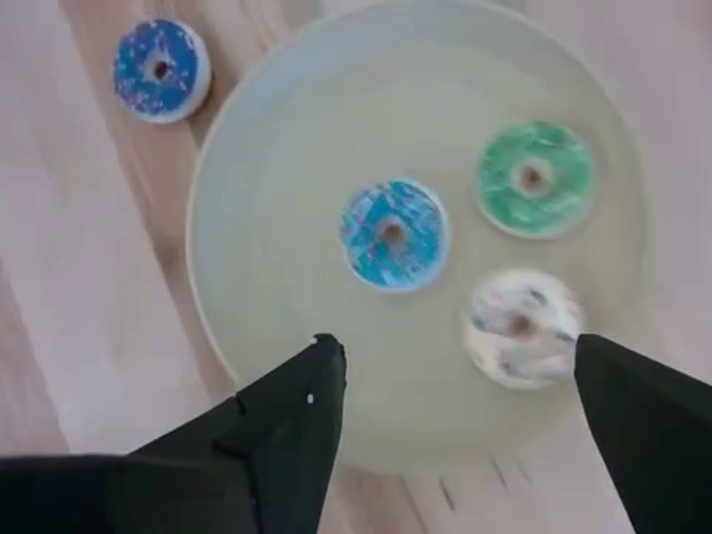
From the tips of the fingers, how far forward along the approach axis is the small tan plate at 281,163? That'd be 13.5 cm.
What's the left-right separation from the fingertips to the small tan plate at 281,163? Something like 7.4 cm left.
Vertically, in the tool's frame, how far is it from the tool tip's line to the small tan plate at 281,163? 2.3 cm up in the tool frame.
